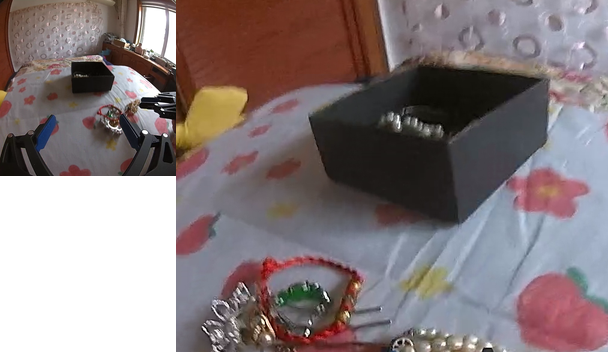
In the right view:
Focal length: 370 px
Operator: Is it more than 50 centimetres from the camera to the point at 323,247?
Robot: No
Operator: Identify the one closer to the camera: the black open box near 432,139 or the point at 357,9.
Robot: The black open box near 432,139 is closer.
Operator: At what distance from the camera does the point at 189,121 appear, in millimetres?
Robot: About 683 millimetres from the camera.
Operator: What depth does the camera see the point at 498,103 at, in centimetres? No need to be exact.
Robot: The camera is 28 centimetres from the point at 498,103.
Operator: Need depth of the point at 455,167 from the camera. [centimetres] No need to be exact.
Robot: Depth: 19 centimetres.
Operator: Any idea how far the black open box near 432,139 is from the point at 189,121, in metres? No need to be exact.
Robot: They're about 0.67 metres apart.
